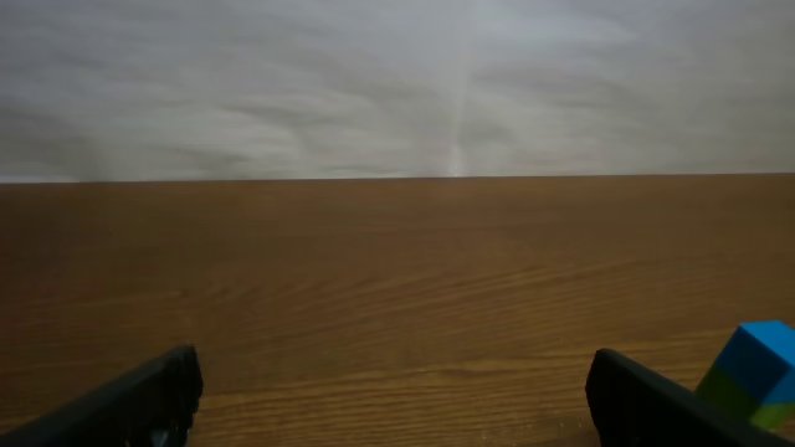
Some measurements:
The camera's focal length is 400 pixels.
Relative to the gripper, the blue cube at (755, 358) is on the right.
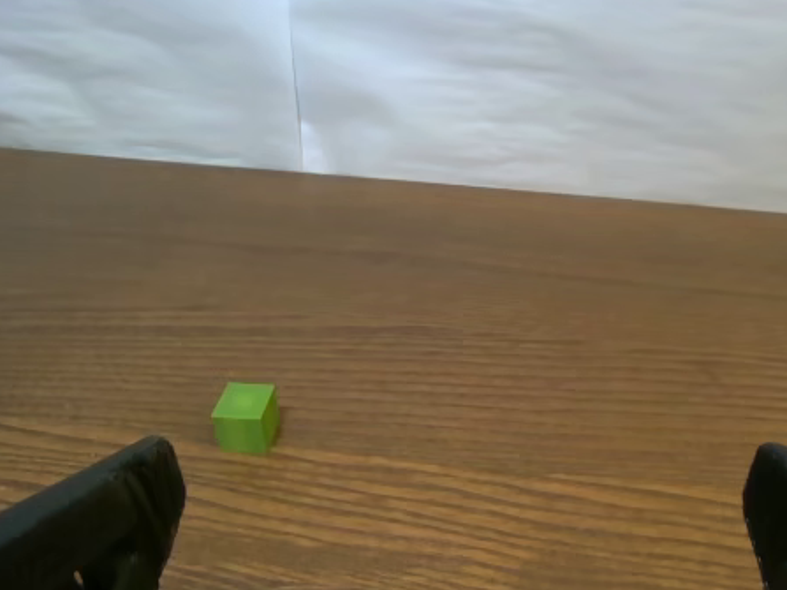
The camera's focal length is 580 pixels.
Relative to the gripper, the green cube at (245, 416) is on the left.
